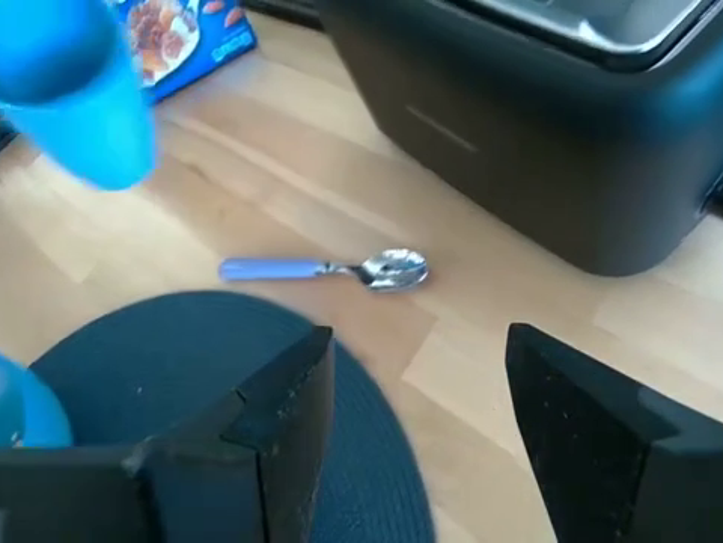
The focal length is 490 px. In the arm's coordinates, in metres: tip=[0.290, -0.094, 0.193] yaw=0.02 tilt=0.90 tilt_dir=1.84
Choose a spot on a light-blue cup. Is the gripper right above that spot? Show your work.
Light-blue cup: at (48, 47)
Going straight down, the gripper lands at: (494, 465)
Error right in the picture ≈ -0.177 m
Error up in the picture ≈ 0.174 m
Picture right, in the arm's axes = (cos(yaw), sin(yaw)) = (cos(0.02), sin(0.02)) = (1.000, 0.020)
Picture up, in the arm's axes = (-sin(yaw), cos(yaw)) = (-0.020, 1.000)
Move = error right × picture right + error up × picture up = -0.177 × (1.000, 0.020) + 0.174 × (-0.020, 1.000) = (-0.180, 0.170) m
New position = tip + move = (0.290, -0.094) + (-0.180, 0.170) = (0.110, 0.076) m
Distance to move = √((-0.180)² + 0.170²) = 0.248 m
Lined up (within 0.02 m)? 0.248 ≥ 0.02, so no
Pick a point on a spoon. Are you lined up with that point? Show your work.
Spoon: at (393, 272)
Going straight down, the gripper lands at: (494, 465)
Error right in the picture ≈ -0.054 m
Error up in the picture ≈ 0.128 m
Picture right, in the arm's axes = (cos(yaw), sin(yaw)) = (cos(0.02), sin(0.02)) = (1.000, 0.020)
Picture up, in the arm's axes = (-sin(yaw), cos(yaw)) = (-0.020, 1.000)
Move = error right × picture right + error up × picture up = -0.054 × (1.000, 0.020) + 0.128 × (-0.020, 1.000) = (-0.057, 0.127) m
New position = tip + move = (0.290, -0.094) + (-0.057, 0.127) = (0.233, 0.033) m
Distance to move = √((-0.057)² + 0.127²) = 0.139 m
Lined up (within 0.02 m)? 0.139 ≥ 0.02, so no
